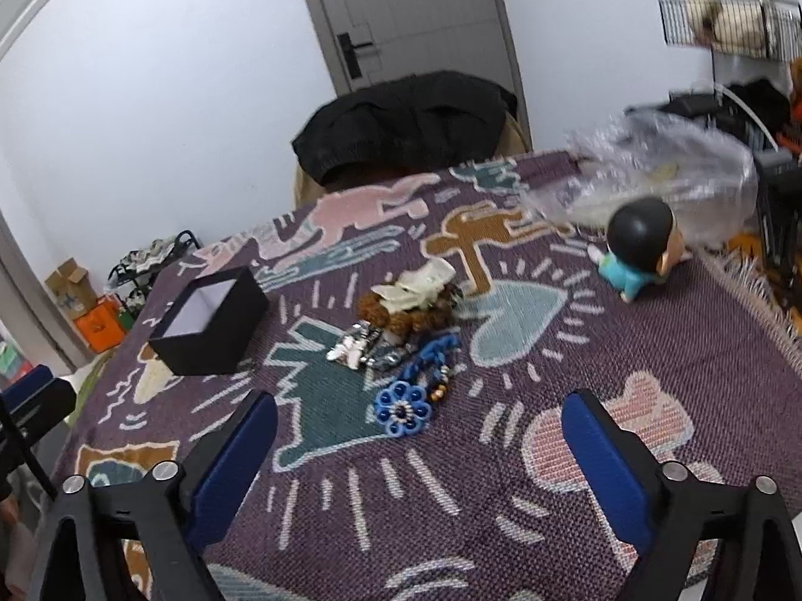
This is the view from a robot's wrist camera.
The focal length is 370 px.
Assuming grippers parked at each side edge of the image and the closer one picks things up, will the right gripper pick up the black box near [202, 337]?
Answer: no
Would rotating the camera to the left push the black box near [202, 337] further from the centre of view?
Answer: no
